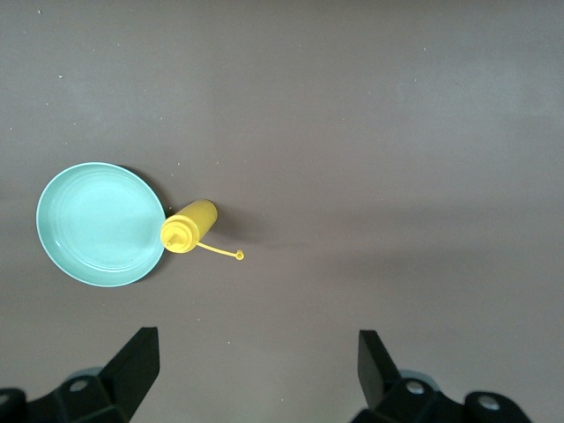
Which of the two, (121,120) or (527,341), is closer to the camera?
(121,120)

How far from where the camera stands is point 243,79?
1.678 ft

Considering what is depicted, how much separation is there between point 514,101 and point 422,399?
0.585 meters

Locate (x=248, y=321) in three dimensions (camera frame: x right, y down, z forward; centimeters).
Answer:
(-6.3, 18.7, 59.1)

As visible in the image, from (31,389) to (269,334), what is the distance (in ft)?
1.432

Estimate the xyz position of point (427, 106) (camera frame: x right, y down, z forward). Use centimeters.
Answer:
(22.3, -16.7, 52.8)

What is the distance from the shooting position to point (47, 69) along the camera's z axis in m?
0.498

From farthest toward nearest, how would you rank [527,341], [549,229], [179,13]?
[527,341]
[549,229]
[179,13]

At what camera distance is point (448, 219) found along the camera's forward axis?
566 millimetres

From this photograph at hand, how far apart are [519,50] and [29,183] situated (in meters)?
0.787

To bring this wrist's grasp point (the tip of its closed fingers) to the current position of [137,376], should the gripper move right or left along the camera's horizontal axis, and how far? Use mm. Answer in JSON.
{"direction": "left", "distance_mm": 45}

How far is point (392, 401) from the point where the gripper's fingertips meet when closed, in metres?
0.078

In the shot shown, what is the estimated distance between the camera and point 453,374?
0.626 meters

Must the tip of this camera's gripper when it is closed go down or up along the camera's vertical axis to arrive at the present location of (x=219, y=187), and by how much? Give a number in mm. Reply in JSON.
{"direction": "up", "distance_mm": 101}

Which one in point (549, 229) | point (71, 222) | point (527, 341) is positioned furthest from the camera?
point (527, 341)

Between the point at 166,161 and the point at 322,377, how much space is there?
46.5cm

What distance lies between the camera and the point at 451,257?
1.902 feet

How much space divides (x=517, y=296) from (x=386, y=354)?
61.3 cm

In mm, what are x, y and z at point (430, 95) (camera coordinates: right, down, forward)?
(226, -182, 525)

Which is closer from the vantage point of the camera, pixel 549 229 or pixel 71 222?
pixel 71 222

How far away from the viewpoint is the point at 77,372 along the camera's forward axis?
1.969ft

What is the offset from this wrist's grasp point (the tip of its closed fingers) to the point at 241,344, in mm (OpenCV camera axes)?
(-64, 171, 436)

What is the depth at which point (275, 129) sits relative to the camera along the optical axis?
1.729 feet

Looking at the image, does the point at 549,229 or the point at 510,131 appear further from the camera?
the point at 549,229

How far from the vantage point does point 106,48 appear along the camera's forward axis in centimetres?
49.6

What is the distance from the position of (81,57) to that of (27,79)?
0.087 meters

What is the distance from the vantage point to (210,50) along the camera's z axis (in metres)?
0.502
